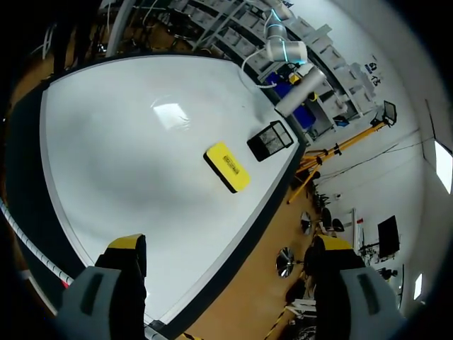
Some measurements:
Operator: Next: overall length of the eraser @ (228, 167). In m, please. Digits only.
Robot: 0.113
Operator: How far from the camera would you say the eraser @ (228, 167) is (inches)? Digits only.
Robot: 12.3
